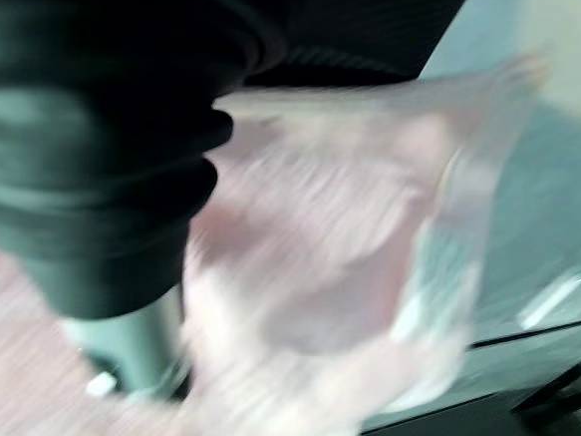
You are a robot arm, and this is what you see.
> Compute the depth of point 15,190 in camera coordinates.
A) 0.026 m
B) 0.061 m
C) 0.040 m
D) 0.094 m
B
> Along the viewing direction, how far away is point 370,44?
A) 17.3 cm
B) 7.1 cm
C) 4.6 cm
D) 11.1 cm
D
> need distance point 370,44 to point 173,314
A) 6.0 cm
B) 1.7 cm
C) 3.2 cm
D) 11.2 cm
D
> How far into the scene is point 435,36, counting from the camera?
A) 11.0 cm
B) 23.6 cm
A
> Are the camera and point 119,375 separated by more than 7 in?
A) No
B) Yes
A
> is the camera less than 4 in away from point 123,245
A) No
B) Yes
B
